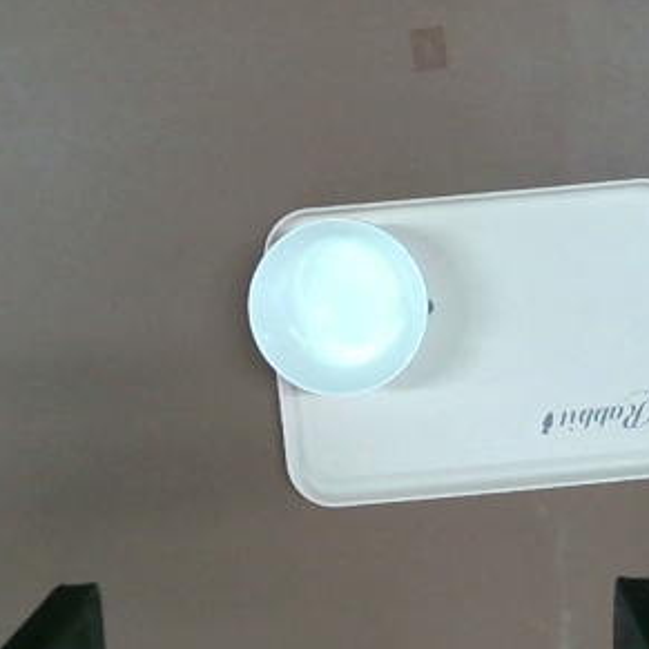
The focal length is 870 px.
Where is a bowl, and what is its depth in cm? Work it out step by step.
Position in the image: (337, 304)
Edge pixels: (248, 307), (427, 307)
Span in the image = 427 - 248 = 179 px
Real span: about 11.9 cm
Depth = focal length * real span / span in the image = 870 * 11.9 / 179 = 57.8 cm
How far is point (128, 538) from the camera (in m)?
0.644
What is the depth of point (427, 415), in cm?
63.7
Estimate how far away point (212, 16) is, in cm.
61.0
